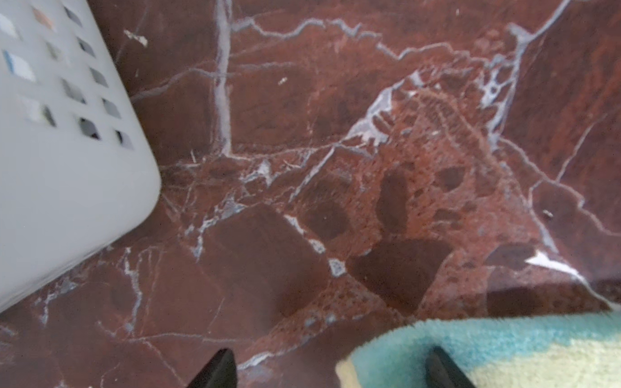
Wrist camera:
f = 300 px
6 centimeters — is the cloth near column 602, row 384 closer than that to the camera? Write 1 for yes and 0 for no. 0
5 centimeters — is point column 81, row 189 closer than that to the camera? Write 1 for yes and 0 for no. 0
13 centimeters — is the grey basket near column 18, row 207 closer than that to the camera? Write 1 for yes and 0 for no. 1
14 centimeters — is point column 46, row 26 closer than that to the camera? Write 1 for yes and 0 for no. 1
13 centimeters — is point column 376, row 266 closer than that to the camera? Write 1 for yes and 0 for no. 1
